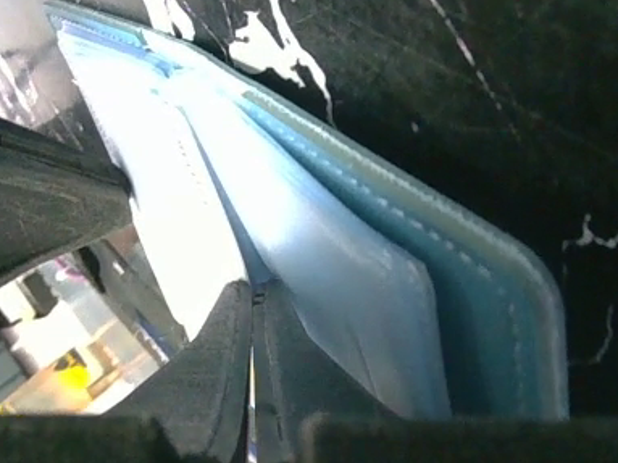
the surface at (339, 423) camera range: 3 centimetres
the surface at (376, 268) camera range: 10 centimetres
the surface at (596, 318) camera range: 8 centimetres
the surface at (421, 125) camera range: 9 centimetres
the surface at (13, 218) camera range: 16 centimetres
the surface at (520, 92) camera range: 7 centimetres
